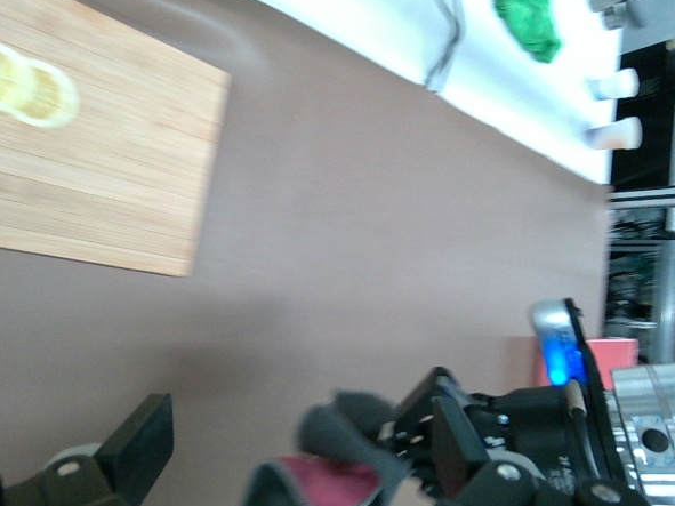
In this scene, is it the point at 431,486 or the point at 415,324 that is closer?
the point at 431,486

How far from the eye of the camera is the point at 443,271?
76.3 cm

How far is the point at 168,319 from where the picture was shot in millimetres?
480

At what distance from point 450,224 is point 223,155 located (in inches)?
16.66

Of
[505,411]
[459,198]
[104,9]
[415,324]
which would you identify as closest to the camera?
[505,411]

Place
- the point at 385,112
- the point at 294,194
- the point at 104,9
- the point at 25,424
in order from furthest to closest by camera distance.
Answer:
the point at 385,112 → the point at 294,194 → the point at 104,9 → the point at 25,424

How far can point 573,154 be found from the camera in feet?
3.454

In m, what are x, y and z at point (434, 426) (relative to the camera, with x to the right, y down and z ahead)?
(0.032, 0.058, 0.148)

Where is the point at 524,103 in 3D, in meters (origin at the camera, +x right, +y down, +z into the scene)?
(0.386, -0.309, 0.914)

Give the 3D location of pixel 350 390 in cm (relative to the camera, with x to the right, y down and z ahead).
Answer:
(1.8, 19.8, 63.9)

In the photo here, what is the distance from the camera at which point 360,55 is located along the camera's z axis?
2.100ft

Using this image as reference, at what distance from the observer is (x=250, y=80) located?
1.756 feet

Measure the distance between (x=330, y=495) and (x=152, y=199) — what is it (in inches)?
13.51

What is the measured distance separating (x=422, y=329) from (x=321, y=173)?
313 mm

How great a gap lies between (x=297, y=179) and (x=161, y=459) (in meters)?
0.467

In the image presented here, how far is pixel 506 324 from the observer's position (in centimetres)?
88.6

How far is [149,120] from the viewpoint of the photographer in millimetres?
456

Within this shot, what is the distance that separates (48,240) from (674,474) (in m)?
0.489

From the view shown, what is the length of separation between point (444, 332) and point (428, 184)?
0.256 metres

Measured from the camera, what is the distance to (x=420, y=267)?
2.388 feet

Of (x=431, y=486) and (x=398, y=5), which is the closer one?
(x=431, y=486)

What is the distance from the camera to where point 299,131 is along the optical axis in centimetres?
58.1

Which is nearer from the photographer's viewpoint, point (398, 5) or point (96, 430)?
point (96, 430)
